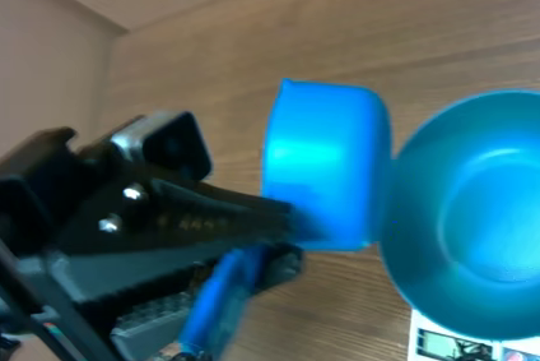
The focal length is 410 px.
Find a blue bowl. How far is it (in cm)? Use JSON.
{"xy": [512, 223], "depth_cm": 32.8}
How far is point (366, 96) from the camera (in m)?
0.190
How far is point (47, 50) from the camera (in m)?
0.758
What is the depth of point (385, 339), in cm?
41.4
